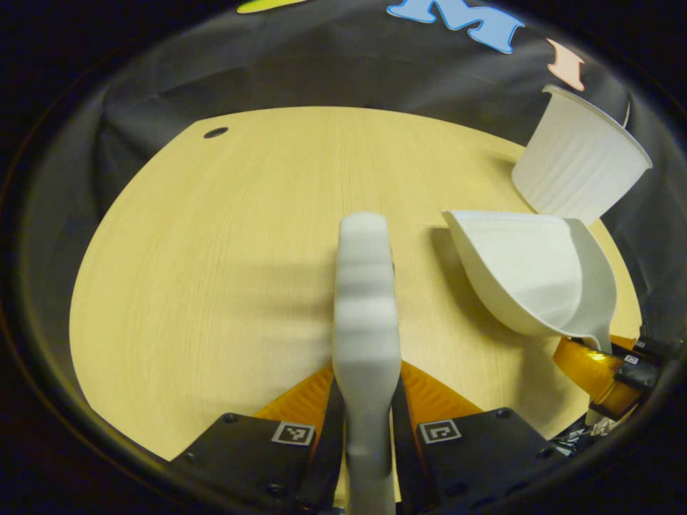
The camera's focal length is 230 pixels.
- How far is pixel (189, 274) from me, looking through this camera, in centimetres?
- 19.4 centimetres
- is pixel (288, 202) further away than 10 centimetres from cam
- yes
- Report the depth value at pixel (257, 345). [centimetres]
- 16.1 centimetres
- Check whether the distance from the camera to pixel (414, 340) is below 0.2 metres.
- yes
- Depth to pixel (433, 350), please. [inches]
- 6.5 inches
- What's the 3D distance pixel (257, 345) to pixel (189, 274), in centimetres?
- 11.1 centimetres
